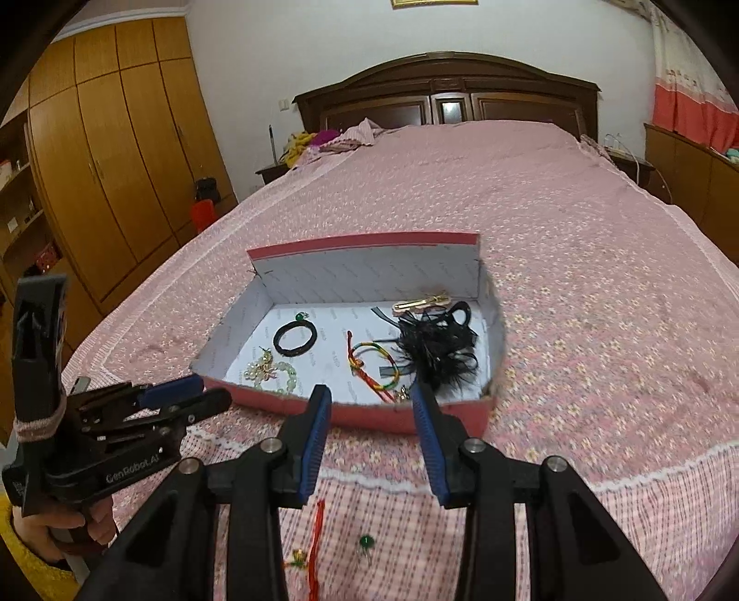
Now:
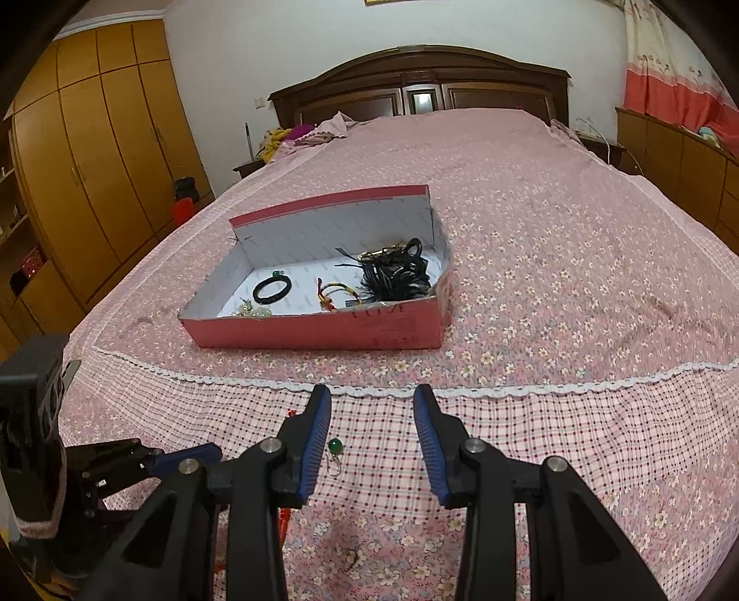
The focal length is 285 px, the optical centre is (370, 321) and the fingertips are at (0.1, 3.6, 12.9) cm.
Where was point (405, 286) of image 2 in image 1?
[450, 365]
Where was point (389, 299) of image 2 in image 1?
[433, 383]
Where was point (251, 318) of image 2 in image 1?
[273, 389]
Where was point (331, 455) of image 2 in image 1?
[362, 549]
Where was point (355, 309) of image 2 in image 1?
[396, 402]
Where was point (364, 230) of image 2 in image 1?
[401, 276]
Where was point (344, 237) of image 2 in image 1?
[378, 281]
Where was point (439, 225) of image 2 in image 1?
[488, 281]
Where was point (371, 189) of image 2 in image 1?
[412, 233]
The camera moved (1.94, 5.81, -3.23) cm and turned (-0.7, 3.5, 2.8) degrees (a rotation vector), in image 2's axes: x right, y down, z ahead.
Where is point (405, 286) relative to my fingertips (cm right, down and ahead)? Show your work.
In image 1: (450, 365)
Lens distortion: small
With the camera's turn undone = (450, 365) rotated by (0.7, -3.5, -2.8) degrees = (433, 357)
Shift in y = 357 - 286 = 71 px
Pixels from centre = 357 - 321 = 36 px
Depth = (focal length * move down - pixels from centre * move ahead) / shift = (285 * 5.81 - 36 * (-3.23)) / 71 = (1655.85 - (-116.28)) / 71 = 1772.13 / 71 = 25.0 cm
Right of the camera = (x - centre x) * depth / focal length = (405 - 370) * 25.0 / 285 = 3.1 cm
Down from the camera = (y - centre y) * depth / focal length = (286 - 321) * 25.0 / 285 = -3.1 cm
Offset = (right, down, depth) - fingertips = (3.1, -3.1, 25.0) - (0.1, 3.6, 12.9) = (3.0, -6.7, 12.1) cm
Between the fingers? no
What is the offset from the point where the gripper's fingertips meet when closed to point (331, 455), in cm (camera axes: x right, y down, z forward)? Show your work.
In image 1: (362, 549)
Lens distortion: too large to triangulate
Depth by eye ≈ 17.5 cm
Right of the camera ≈ -2.6 cm
Down from the camera ≈ 9.0 cm
Offset = (right, down, depth) - fingertips = (-2.6, 9.0, 17.5) - (0.1, 3.6, 12.9) = (-2.7, 5.4, 4.6) cm
Between the fingers? no
